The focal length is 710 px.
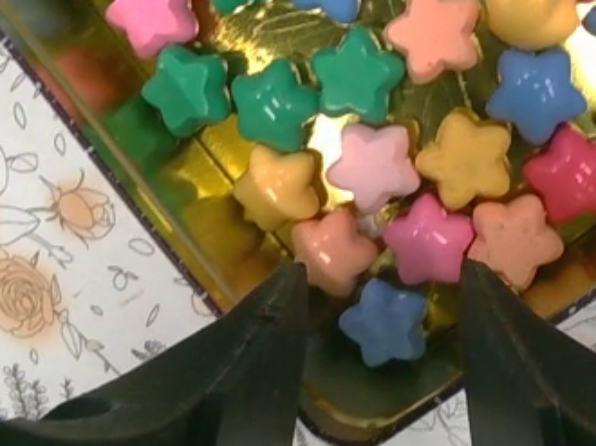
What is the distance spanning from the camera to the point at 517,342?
9.6 cm

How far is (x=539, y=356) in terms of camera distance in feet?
0.298

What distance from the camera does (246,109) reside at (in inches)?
7.29

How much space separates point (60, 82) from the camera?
0.161m

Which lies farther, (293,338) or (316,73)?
(316,73)

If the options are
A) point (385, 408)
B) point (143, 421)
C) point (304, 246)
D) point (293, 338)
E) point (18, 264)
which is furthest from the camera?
point (18, 264)

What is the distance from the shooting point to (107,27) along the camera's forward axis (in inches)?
7.68

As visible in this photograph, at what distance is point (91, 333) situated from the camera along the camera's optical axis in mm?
236

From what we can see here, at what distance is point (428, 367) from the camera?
0.571 ft

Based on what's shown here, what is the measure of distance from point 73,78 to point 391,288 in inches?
3.64

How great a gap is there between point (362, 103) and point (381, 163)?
0.016 m

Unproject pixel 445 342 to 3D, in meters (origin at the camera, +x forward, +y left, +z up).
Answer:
(0.183, -0.039, -0.031)

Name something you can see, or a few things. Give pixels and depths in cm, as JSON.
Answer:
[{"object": "blue star candy", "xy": [389, 320], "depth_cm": 18.6}]

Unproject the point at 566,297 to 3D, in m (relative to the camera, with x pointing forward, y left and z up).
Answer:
(0.146, -0.057, -0.016)

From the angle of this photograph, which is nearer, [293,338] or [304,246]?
[293,338]

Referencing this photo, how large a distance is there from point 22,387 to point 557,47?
0.199 meters

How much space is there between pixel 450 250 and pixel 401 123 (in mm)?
35

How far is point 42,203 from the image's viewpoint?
0.756ft
